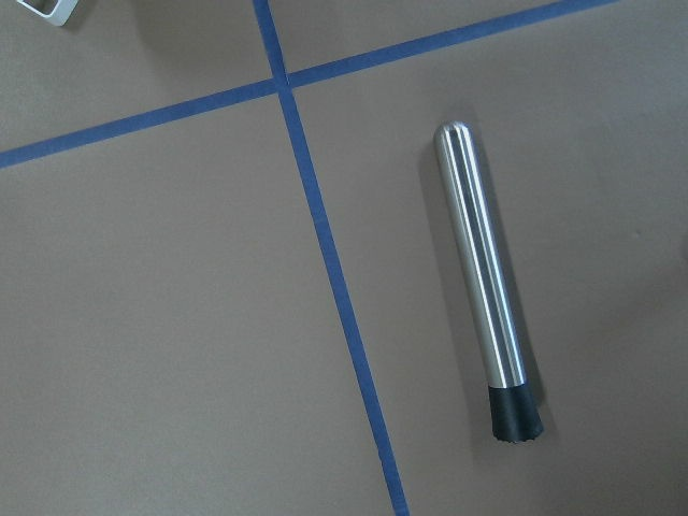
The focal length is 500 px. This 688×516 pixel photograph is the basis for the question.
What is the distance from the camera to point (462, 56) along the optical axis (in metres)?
0.332

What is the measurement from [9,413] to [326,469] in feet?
0.713

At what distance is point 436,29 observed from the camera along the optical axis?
330 mm

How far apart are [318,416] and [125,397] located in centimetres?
13.1

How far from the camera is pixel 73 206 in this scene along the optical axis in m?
0.329

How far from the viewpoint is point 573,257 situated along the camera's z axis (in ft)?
1.118

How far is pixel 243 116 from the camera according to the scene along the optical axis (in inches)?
12.98

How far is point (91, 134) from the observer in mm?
327

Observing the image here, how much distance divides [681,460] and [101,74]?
476 millimetres

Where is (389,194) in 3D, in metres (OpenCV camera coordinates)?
(0.030, -0.045, 0.335)

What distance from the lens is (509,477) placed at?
347 mm

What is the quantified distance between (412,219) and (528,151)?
0.091m

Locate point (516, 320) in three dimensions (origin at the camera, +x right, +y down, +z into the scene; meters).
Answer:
(0.118, 0.041, 0.342)

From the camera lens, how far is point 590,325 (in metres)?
0.344

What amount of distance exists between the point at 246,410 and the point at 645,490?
0.937 ft

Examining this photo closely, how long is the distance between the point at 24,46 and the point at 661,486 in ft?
1.727

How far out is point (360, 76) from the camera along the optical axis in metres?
0.331

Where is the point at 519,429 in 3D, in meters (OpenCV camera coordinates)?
(0.114, 0.110, 0.326)
